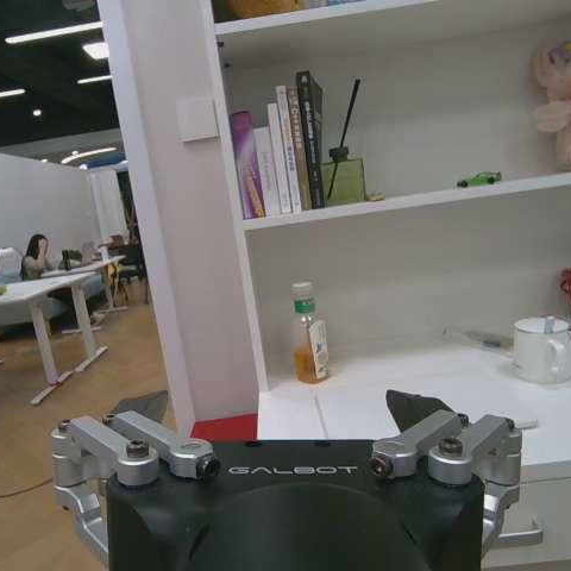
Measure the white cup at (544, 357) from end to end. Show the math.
Actual size: about 11.3 cm
Opposite edges: (544, 318), (544, 382)
Size in the image = 382 - 318 = 64 px
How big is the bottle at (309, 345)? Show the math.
Actual size: about 20.6 cm
Opposite edges: (303, 282), (313, 382)
Size in the image = sqrt((313 - 303)^2 + (382 - 282)^2) = 100 px
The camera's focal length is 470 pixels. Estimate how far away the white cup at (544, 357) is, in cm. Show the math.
Distance from the camera = focal length * actual size / size in the image = 470 * 11.3 / 64 = 83.0 cm
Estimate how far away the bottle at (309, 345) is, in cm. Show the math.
Distance from the camera = focal length * actual size / size in the image = 470 * 20.6 / 100 = 96.8 cm
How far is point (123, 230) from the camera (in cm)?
576.0
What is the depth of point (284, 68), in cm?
104.5
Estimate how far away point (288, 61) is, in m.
1.032
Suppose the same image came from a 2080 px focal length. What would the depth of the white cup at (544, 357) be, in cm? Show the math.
Distance from the camera = focal length * actual size / size in the image = 2080 * 11.3 / 64 = 367.2 cm
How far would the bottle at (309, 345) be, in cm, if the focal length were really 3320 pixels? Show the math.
Distance from the camera = focal length * actual size / size in the image = 3320 * 20.6 / 100 = 683.9 cm
